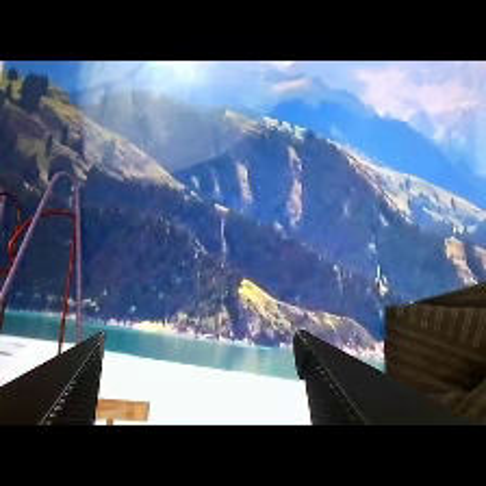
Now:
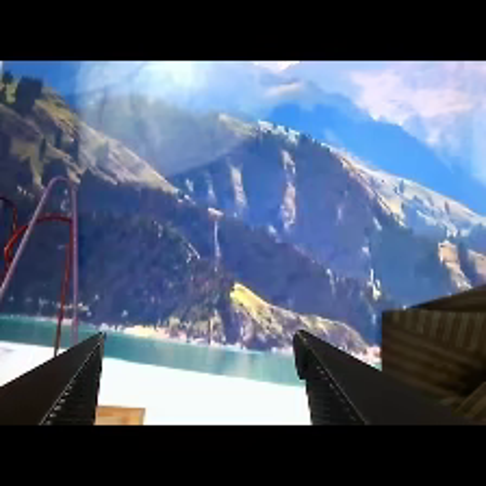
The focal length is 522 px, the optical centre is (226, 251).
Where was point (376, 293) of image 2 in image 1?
[382, 289]
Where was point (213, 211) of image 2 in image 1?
[219, 207]
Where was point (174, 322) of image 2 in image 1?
[182, 317]
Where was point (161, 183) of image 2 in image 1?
[167, 179]
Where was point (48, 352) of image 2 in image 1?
[54, 350]
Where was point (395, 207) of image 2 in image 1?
[402, 203]
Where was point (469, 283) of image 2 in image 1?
[475, 279]
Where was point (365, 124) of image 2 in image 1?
[371, 120]
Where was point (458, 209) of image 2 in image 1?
[464, 205]
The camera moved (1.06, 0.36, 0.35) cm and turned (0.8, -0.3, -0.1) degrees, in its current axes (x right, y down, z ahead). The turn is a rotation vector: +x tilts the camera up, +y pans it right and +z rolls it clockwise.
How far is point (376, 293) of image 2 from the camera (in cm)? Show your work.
Same point in image 1: (382, 289)
Lens distortion: small
Without the rotation = (382, 289) rotated by (-0.8, 0.3, 0.1) degrees = (385, 297)
Disparity in x = 385 − 376 = 9 px, too small to triangulate
Depth by eye ≈ 50.6 cm
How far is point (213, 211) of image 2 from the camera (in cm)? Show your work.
Same point in image 1: (219, 207)
Lens distortion: small
Without the rotation = (219, 207) rotated by (-0.8, 0.3, 0.1) degrees = (222, 214)
Disparity in x = 222 − 213 = 9 px, too small to triangulate
Depth by eye ≈ 56.3 cm
